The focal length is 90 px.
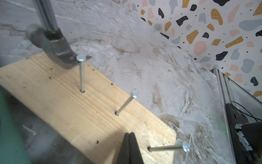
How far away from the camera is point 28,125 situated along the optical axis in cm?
10.4

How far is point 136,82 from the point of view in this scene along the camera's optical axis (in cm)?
20.1

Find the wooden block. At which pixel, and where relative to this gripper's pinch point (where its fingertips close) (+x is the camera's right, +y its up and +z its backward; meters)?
(56,102), offset (-0.074, 0.034, 0.002)

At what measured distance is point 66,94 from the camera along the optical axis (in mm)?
100

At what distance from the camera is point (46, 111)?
0.283 feet

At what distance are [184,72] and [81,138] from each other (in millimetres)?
326

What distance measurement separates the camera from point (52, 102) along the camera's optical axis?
0.092 meters

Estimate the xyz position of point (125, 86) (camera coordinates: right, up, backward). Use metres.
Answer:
(-0.009, -0.002, -0.185)

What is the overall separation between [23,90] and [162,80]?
0.785ft

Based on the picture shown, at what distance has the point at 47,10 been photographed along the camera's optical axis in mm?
60

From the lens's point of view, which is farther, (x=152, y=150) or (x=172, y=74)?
(x=172, y=74)

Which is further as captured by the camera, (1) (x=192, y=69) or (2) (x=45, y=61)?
(1) (x=192, y=69)

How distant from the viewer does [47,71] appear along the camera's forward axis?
0.346ft

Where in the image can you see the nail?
(81, 74)

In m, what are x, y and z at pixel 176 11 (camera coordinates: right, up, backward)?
(0.204, 0.297, -0.396)

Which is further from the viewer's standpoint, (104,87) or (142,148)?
(104,87)

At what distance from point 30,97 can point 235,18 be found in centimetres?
57.6

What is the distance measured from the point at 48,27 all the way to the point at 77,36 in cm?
16.6

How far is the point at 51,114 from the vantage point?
0.087m
